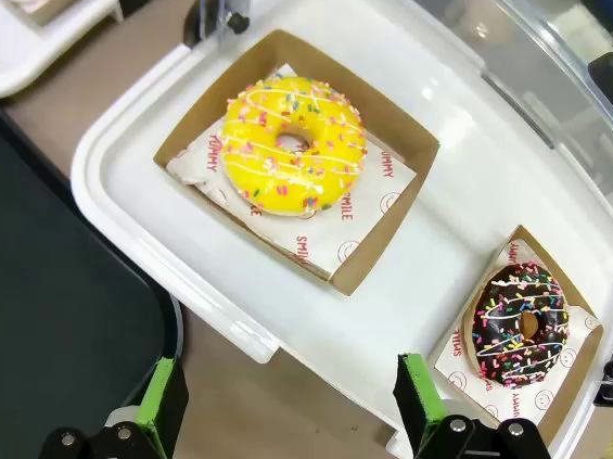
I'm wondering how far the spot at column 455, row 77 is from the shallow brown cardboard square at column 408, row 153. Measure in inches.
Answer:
3.9 inches
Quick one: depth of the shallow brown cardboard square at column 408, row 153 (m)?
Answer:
0.274 meters
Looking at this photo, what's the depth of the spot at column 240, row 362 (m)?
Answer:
0.235 meters
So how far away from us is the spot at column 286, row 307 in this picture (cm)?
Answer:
24.8 centimeters
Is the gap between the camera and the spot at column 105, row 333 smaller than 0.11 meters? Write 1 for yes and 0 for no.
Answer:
0
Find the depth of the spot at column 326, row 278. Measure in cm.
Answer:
24.6 centimeters
